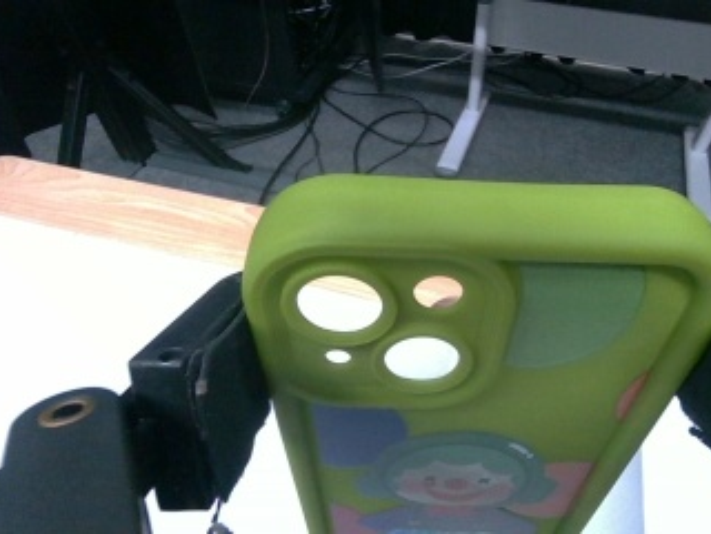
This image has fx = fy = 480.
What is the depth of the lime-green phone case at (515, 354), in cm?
7.9
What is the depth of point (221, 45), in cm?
143.4
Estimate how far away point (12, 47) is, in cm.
118.2
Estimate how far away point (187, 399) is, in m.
0.06
